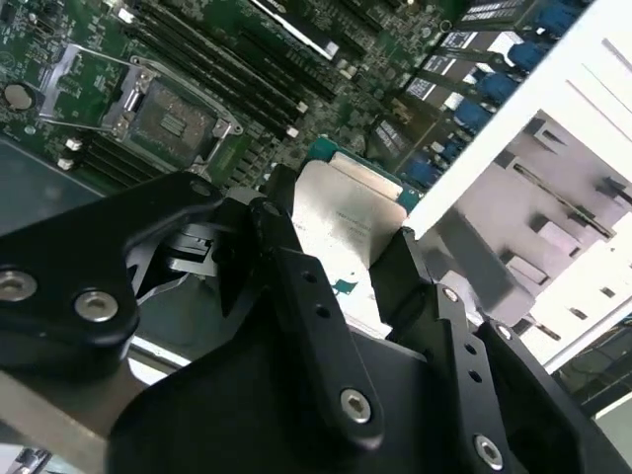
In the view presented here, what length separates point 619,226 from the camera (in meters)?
0.413

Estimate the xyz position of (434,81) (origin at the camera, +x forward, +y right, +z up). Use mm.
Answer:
(279, 86, 110)

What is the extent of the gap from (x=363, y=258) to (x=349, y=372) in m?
0.086

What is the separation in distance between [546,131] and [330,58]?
21.2 cm

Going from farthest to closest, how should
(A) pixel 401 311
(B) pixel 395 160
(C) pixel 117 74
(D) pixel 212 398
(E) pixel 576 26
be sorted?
1. (C) pixel 117 74
2. (B) pixel 395 160
3. (E) pixel 576 26
4. (A) pixel 401 311
5. (D) pixel 212 398

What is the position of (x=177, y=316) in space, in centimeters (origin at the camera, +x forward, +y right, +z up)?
(29.6, -10.5, -6.2)

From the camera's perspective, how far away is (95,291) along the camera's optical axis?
6.3 cm

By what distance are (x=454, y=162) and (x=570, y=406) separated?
135mm

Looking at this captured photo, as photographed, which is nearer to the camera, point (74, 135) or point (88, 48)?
point (88, 48)

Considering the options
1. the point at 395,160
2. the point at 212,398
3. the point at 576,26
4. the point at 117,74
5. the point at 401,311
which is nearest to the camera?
the point at 212,398

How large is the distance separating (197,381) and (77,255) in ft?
0.101

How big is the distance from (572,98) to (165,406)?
0.419 m

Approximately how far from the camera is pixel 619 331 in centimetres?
156.9

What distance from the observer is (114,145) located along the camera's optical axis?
342 mm

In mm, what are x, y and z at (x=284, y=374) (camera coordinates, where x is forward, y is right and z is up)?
(71, -5, -26)

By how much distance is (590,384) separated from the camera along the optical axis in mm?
1692

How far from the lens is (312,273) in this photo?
0.088 metres

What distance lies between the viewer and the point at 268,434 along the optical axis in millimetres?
60

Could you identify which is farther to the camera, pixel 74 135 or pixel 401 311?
pixel 74 135

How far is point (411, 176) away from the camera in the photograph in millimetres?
242

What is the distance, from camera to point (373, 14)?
11.86 inches

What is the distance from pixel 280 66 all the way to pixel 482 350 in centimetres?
28.5
